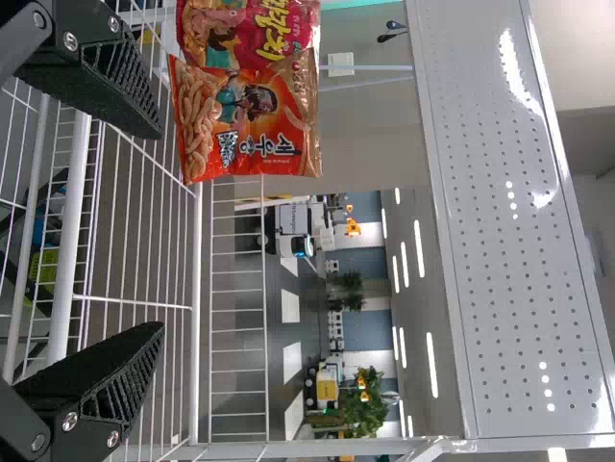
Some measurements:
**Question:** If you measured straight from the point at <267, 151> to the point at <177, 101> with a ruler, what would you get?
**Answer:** 13.6 cm

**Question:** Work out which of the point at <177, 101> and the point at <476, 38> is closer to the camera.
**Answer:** The point at <177, 101>

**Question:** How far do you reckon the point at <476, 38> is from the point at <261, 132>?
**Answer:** 37.1 cm

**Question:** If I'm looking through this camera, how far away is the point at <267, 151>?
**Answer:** 52.2 cm

